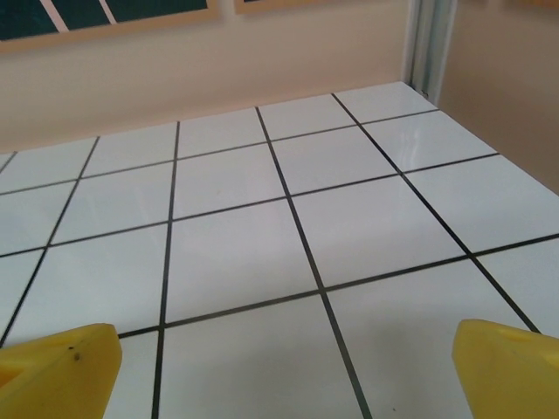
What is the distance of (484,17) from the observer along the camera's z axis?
0.369 meters

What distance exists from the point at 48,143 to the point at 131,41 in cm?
17.5

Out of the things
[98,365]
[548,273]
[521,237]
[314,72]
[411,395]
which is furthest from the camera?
[314,72]

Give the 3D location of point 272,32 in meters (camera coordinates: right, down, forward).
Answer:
(-0.009, -0.222, 0.422)

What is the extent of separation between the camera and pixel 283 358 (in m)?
0.183

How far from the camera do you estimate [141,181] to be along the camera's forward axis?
33.4 centimetres

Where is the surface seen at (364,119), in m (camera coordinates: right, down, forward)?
(0.095, -0.105, 0.384)

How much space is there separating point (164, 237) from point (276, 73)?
286 millimetres

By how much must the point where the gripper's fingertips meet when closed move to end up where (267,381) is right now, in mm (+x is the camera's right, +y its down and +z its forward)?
(-8, 51, 82)

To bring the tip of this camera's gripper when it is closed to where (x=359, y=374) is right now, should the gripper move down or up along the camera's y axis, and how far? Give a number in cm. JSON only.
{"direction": "down", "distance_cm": 4.7}

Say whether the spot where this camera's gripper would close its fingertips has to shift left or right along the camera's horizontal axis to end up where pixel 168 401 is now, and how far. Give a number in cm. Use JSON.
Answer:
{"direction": "left", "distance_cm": 5.8}

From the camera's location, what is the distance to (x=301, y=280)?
0.222 metres

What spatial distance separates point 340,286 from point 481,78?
320 millimetres

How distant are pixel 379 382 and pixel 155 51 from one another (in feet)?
1.372

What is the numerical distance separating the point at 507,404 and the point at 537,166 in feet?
1.059

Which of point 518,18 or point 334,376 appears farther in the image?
point 518,18

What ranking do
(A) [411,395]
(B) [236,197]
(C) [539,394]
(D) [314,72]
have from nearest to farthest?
(C) [539,394], (A) [411,395], (B) [236,197], (D) [314,72]

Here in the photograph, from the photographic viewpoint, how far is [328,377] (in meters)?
0.173

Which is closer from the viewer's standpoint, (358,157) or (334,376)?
(334,376)

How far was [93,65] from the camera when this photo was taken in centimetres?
40.7

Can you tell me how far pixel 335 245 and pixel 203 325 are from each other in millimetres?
102

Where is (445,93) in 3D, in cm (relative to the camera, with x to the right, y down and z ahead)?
(21.7, -15.6, 44.7)

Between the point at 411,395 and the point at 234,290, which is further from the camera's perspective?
the point at 234,290

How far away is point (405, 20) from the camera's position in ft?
1.453

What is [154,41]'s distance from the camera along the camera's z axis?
40.5 cm

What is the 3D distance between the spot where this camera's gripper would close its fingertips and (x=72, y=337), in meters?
0.053

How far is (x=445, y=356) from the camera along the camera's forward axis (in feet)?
0.572
